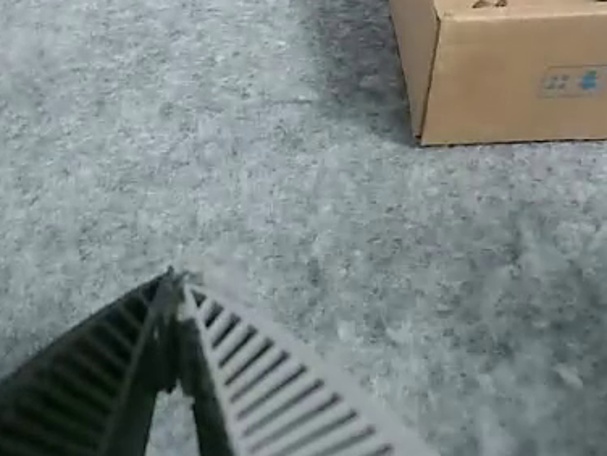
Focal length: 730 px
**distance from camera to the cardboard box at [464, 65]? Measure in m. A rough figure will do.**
0.21 m

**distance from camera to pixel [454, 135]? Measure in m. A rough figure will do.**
0.24 m

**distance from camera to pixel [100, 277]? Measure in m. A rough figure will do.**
0.21 m

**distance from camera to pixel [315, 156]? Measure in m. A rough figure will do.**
0.24 m

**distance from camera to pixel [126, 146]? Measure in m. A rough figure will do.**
0.25 m

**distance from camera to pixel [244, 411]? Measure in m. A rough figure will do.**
0.09 m

